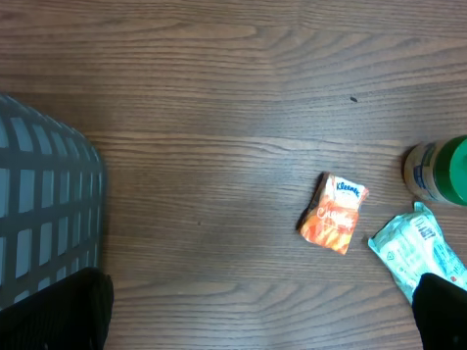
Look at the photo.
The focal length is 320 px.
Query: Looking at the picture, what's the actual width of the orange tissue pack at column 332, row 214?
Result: From the image, the width of the orange tissue pack at column 332, row 214 is estimated at 5.0 cm.
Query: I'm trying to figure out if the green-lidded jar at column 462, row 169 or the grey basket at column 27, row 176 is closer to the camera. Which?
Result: From the camera's viewpoint, the closer of the green-lidded jar at column 462, row 169 and the grey basket at column 27, row 176 is the grey basket.
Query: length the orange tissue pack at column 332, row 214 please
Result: The real-world length of the orange tissue pack at column 332, row 214 comes to approximately 7.3 cm.
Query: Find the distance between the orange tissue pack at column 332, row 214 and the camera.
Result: Seen from the camera, the orange tissue pack at column 332, row 214 lies at a depth of 32.5 cm.
